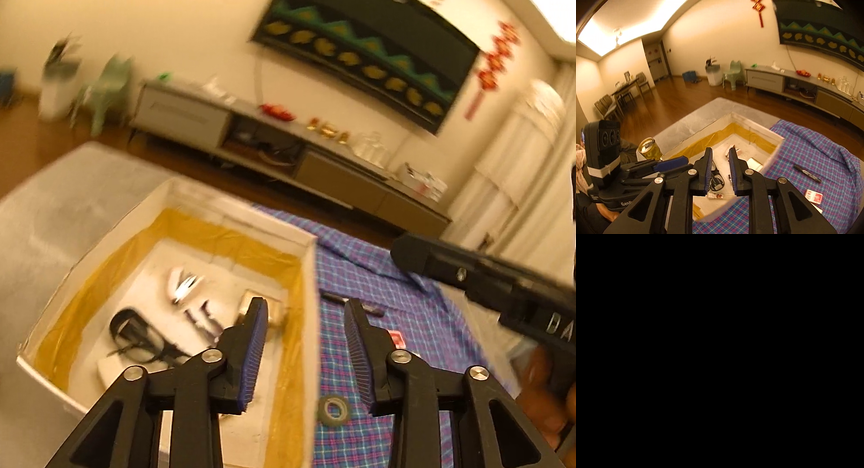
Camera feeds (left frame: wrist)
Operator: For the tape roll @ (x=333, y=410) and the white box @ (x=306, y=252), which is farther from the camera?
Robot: white box
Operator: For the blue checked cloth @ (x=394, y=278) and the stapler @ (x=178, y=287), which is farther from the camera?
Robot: blue checked cloth
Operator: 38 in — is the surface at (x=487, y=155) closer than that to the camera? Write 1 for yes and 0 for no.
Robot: 0
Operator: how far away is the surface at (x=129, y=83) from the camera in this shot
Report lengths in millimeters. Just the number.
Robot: 1504
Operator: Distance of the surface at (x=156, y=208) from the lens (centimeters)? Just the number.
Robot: 32.8
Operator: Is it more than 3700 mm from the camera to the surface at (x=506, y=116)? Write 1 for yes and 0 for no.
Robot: 0
